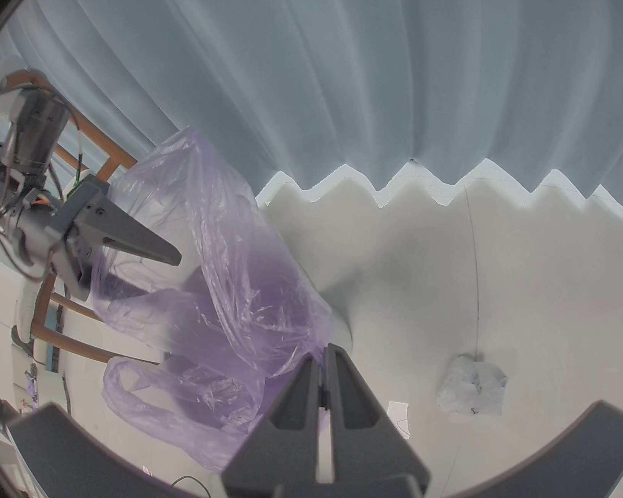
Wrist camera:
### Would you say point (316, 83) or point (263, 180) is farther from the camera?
point (263, 180)

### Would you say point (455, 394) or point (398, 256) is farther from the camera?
point (398, 256)

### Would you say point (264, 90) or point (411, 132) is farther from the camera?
point (411, 132)

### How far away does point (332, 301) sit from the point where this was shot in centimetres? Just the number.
40.5

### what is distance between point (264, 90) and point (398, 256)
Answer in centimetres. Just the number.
42.3

